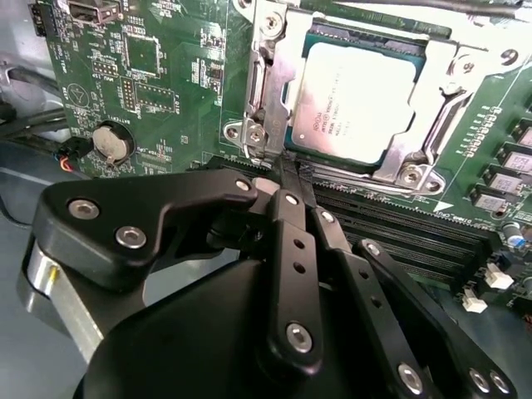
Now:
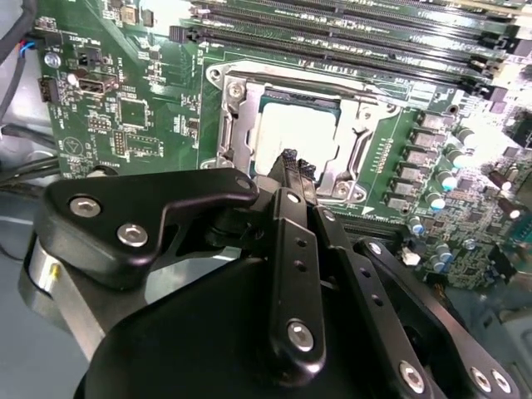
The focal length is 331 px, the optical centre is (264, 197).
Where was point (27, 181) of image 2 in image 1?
[41, 134]
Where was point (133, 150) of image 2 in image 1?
[144, 104]
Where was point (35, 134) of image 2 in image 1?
[43, 79]
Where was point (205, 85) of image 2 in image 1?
[232, 15]
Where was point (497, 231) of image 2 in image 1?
out of view
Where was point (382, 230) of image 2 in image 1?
[460, 236]
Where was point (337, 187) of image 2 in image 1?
[405, 172]
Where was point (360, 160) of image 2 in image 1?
[444, 135]
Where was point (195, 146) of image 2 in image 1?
[218, 103]
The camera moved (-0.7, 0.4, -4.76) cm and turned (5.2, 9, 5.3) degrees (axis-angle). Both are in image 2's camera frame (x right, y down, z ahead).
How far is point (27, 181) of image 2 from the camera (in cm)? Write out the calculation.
Same point in image 1: (41, 134)
Lens distortion: small
Corrected for the turn = (41, 134) rotated by (-5.2, -9, -5.3) degrees = (-45, 184)
Parallax in x = -45 − 27 = -72 px
Pixels from centre = -45 − 264 = -309 px
Depth = (focal length × move right − pixels from centre × move ahead) ÷ parallax = (331 × (-0.7) − (-309) × (-4.76)) ÷ (-72) = (-231.7 − 1470.84) ÷ (-72) = -1702.54 ÷ (-72) = 23.6 cm
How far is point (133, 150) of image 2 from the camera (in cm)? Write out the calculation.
Same point in image 1: (144, 104)
Lens distortion: small
Corrected for the turn = (144, 104) rotated by (-5.2, -9, -5.3) degrees = (77, 144)
Parallax in x = 77 − 133 = -56 px
Pixels from centre = 77 − 264 = -187 px
Depth = (focal length × move right − pixels from centre × move ahead) ÷ parallax = (331 × (-0.7) − (-187) × (-4.76)) ÷ (-56) = (-231.7 − 890.12) ÷ (-56) = -1121.82 ÷ (-56) = 20.0 cm
